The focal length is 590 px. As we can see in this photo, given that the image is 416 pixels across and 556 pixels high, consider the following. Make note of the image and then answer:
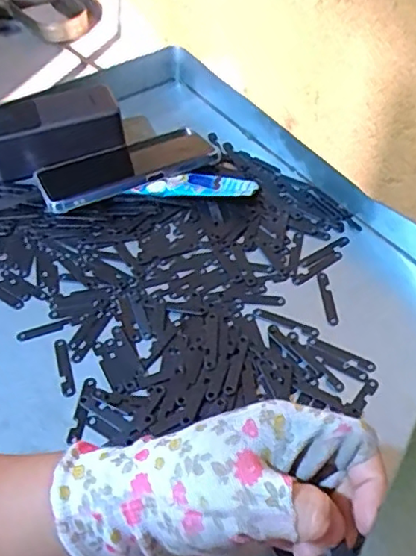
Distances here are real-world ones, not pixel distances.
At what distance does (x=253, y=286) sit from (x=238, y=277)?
16 mm

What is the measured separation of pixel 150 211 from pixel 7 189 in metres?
0.142

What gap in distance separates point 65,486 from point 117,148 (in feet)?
1.318

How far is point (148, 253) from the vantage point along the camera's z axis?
507mm

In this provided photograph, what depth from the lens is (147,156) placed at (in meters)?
0.637

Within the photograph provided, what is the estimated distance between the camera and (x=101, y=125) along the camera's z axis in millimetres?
578

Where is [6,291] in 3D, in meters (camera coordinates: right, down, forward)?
(-0.162, 0.011, 0.487)

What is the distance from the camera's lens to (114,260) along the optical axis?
50.0cm

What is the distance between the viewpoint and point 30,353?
1.459ft

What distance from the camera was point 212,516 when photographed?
0.773ft

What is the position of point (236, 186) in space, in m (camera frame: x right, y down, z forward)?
(0.026, -0.082, 0.543)

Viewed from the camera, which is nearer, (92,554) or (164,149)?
(92,554)

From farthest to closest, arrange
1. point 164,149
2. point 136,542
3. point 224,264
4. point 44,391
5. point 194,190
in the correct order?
point 164,149 → point 194,190 → point 224,264 → point 44,391 → point 136,542

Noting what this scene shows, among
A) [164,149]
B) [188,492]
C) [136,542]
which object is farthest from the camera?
[164,149]

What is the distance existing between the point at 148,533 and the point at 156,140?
452mm

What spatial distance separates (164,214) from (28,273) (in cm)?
12.6

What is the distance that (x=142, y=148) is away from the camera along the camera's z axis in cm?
62.9

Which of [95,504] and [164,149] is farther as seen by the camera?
[164,149]

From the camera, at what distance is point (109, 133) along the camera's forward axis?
0.587 meters

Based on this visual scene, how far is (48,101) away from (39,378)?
11.00 inches

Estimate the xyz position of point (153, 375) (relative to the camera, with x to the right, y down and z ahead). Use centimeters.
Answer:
(-3.8, 6.8, 41.4)

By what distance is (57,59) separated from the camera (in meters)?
2.313

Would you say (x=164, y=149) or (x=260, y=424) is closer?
(x=260, y=424)
